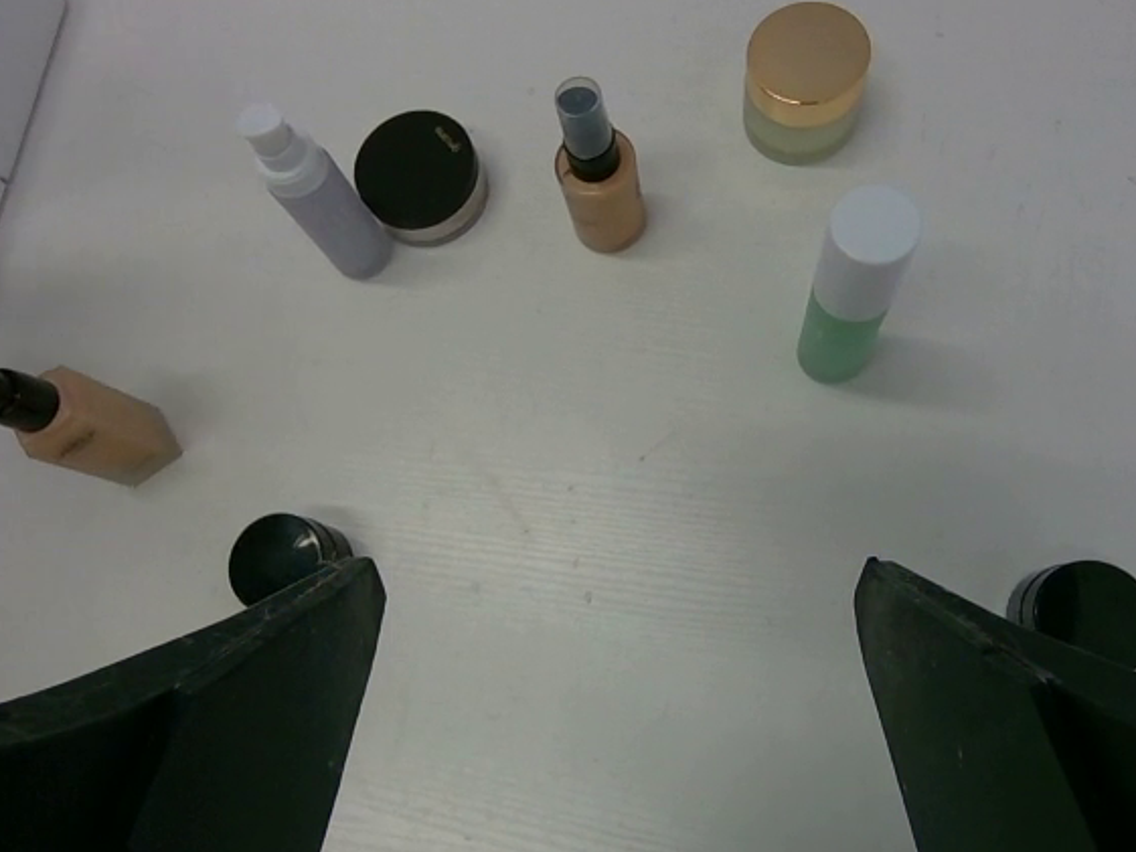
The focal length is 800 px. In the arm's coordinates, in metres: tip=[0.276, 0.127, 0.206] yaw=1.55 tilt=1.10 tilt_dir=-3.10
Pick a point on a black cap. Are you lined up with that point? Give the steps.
Black cap: pixel (17, 399)
Where the gripper would land if lowered straight down: (677, 624)
Gap right in the picture ≈ -0.259 m
Gap up in the picture ≈ 0.086 m
Picture right, in the arm's axes = (cos(yaw), sin(yaw)) = (cos(1.55), sin(1.55)) = (0.021, 1.000)
Picture up, in the arm's axes = (-sin(yaw), cos(yaw)) = (-1.000, 0.021)
Move = gap right · picture right + gap up · picture up = -0.259 · (0.021, 1.000) + 0.086 · (-1.000, 0.021) = (-0.091, -0.257) m
Target = tip + move = (0.276, 0.127) + (-0.091, -0.257) = (0.185, -0.130) m
Length of the move = √((-0.091)² + (-0.257)²) = 0.273 m
Lined up (within 0.02 m)? 0.273 ≥ 0.02, so no
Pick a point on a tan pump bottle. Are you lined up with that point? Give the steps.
Tan pump bottle: pixel (598, 166)
Where the gripper would land if lowered straight down: (677, 624)
Gap right in the picture ≈ -0.026 m
Gap up in the picture ≈ 0.188 m
Picture right, in the arm's axes = (cos(yaw), sin(yaw)) = (cos(1.55), sin(1.55)) = (0.021, 1.000)
Picture up, in the arm's axes = (-sin(yaw), cos(yaw)) = (-1.000, 0.021)
Move = gap right · picture right + gap up · picture up = -0.026 · (0.021, 1.000) + 0.188 · (-1.000, 0.021) = (-0.189, -0.022) m
Target = tip + move = (0.276, 0.127) + (-0.189, -0.022) = (0.087, 0.105) m
Length of the move = √((-0.189)² + (-0.022)²) = 0.190 m
Lined up (within 0.02 m)? 0.190 ≥ 0.02, so no
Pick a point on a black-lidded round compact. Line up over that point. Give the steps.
Black-lidded round compact: pixel (422, 177)
Where the gripper would land if lowered straight down: (677, 624)
Gap right in the picture ≈ -0.118 m
Gap up in the picture ≈ 0.215 m
Picture right, in the arm's axes = (cos(yaw), sin(yaw)) = (cos(1.55), sin(1.55)) = (0.021, 1.000)
Picture up, in the arm's axes = (-sin(yaw), cos(yaw)) = (-1.000, 0.021)
Move = gap right · picture right + gap up · picture up = -0.118 · (0.021, 1.000) + 0.215 · (-1.000, 0.021) = (-0.217, -0.113) m
Target = tip + move = (0.276, 0.127) + (-0.217, -0.113) = (0.059, 0.014) m
Length of the move = √((-0.217)² + (-0.113)²) = 0.245 m
Lined up already (within 0.02 m)? 0.245 ≥ 0.02, so no
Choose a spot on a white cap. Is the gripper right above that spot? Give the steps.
White cap: pixel (857, 284)
Where the gripper would land if lowered straight down: (677, 624)
Gap right in the picture ≈ 0.070 m
Gap up in the picture ≈ 0.109 m
Picture right, in the arm's axes = (cos(yaw), sin(yaw)) = (cos(1.55), sin(1.55)) = (0.021, 1.000)
Picture up, in the arm's axes = (-sin(yaw), cos(yaw)) = (-1.000, 0.021)
Move = gap right · picture right + gap up · picture up = 0.070 · (0.021, 1.000) + 0.109 · (-1.000, 0.021) = (-0.108, 0.072) m
Target = tip + move = (0.276, 0.127) + (-0.108, 0.072) = (0.168, 0.199) m
Length of the move = √((-0.108)² + 0.072²) = 0.130 m
Lined up (within 0.02 m)? 0.130 ≥ 0.02, so no
